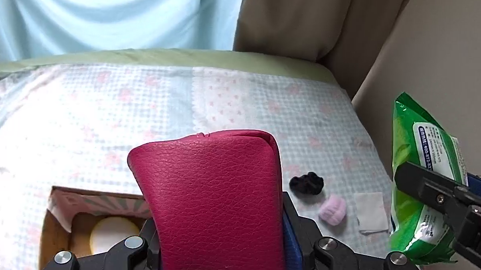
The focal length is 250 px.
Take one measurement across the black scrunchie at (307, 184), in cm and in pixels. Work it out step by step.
Actual size ≈ 8.0 cm
Edges: (289, 187), (324, 182)
Size in pixels = sqrt((324 - 289)^2 + (187 - 182)^2) = 35 px
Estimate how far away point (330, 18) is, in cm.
73.1
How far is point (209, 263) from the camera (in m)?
0.08
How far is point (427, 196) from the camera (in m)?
0.10
